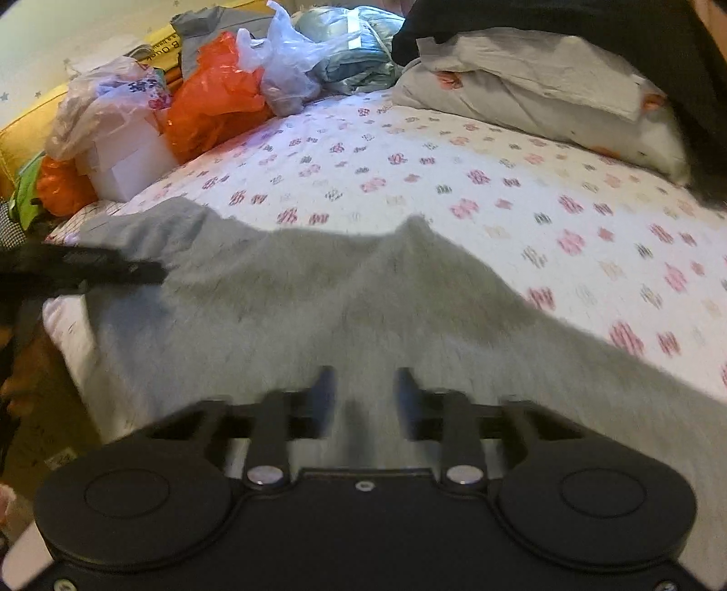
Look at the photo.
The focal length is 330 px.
| camera range to the surface at <377, 274> | 22.0 cm |
| estimated depth of the surface at <478, 371> | 17.0 cm |
| nearer item, the surface at <82, 373> vs the surface at <389, 145> | The surface at <82, 373> |
| est. distance the surface at <82, 373> to the surface at <462, 173> | 45.9 cm |
| lens-to-surface at <462, 173> distance | 36.7 cm |
| the surface at <113, 203> camera distance | 52.6 cm |
| the surface at <513, 48> z-depth | 36.6 cm |
